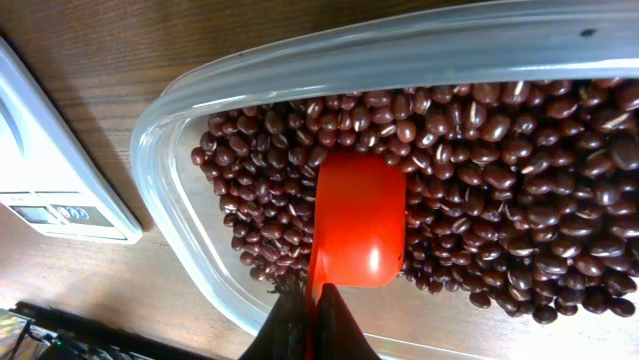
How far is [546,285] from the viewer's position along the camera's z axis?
10.5cm

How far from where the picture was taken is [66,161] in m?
0.223

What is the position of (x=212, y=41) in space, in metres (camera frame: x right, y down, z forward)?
(-0.050, -0.066, 0.154)

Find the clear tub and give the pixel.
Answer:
(171, 130)

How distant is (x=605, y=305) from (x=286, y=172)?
0.356 feet

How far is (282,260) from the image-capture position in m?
0.137

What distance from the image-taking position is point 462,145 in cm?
9.0

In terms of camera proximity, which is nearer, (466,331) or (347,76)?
(347,76)

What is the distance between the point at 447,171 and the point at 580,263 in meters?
0.048

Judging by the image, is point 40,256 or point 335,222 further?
point 40,256

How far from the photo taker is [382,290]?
21.2 centimetres

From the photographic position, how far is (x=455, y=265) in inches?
4.65

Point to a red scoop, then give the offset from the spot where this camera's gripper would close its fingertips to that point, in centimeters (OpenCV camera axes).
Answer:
(360, 220), offset (1.4, -2.2, 0.6)

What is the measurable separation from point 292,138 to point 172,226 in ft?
0.181

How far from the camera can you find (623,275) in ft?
0.311

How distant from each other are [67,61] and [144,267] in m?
0.207

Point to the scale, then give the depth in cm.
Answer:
[50,171], 23.5 cm

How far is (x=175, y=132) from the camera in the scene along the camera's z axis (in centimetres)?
9.9

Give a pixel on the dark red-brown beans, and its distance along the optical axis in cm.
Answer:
(499, 150), 8.7 cm

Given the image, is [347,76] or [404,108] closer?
[347,76]

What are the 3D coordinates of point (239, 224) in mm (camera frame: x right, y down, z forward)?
(-32, 19, 136)
